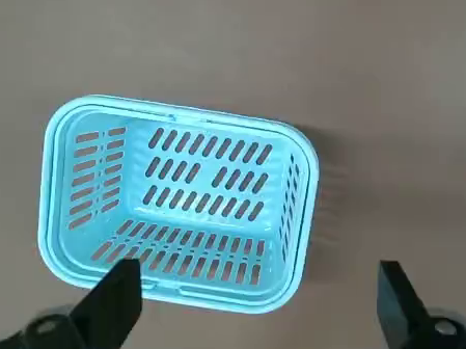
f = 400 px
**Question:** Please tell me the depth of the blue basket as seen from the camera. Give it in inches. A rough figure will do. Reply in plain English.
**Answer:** The blue basket appears at a camera distance of 26 inches.

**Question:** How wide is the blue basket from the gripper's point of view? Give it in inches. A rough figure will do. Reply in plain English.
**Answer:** Edge to edge, the blue basket spans 13 inches.

